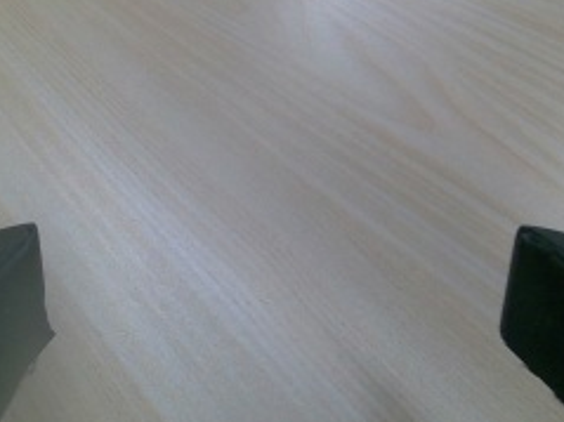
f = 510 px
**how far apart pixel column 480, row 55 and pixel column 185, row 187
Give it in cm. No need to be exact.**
13 cm

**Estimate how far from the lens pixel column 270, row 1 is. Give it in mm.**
222 mm

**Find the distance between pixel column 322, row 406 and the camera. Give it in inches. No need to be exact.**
5 in

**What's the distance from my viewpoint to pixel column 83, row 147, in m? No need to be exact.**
0.17 m

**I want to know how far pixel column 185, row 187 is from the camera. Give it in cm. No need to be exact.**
16 cm

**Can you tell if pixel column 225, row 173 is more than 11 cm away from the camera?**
yes

